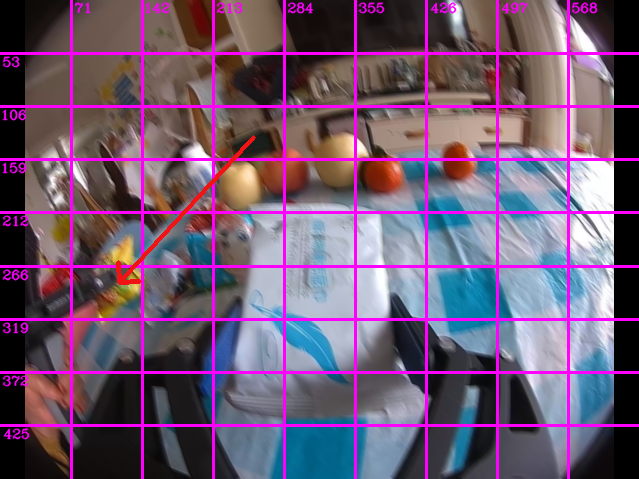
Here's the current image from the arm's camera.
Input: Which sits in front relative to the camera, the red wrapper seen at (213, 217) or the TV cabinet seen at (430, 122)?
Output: Looking at the red wrapper seen at (213, 217) and the TV cabinet seen at (430, 122), the camera sits closer to the red wrapper.
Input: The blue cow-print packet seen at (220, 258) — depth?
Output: Along the camera's viewing axis, the blue cow-print packet seen at (220, 258) is 20.6 cm out.
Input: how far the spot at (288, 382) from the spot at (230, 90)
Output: A string stretched from the spot at (288, 382) to the spot at (230, 90) would measure 181.2 cm.
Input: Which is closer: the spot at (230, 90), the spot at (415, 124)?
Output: The spot at (230, 90) and the spot at (415, 124) differ in depth, and the closer of them is the spot at (415, 124).
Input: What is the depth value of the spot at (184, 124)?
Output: From where the picture was taken, the spot at (184, 124) is about 124.1 cm away.
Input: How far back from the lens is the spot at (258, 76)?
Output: Along the camera's viewing axis, the spot at (258, 76) is 113.1 cm out.
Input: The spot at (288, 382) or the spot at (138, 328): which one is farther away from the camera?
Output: Looking at the spot at (288, 382) and the spot at (138, 328), the one further back is the spot at (138, 328).
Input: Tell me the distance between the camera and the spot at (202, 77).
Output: Looking through the camera, the spot at (202, 77) is about 127.2 cm away.
